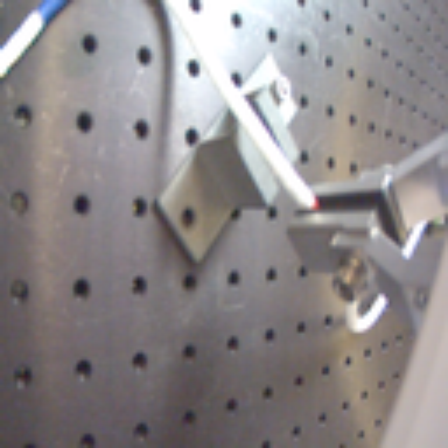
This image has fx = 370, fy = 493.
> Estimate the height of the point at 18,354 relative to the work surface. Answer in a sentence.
Its height is 0.0 cm.
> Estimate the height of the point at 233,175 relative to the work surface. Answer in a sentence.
It's 1.7 cm up.
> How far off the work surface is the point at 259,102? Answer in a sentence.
Its height is 2.8 cm.
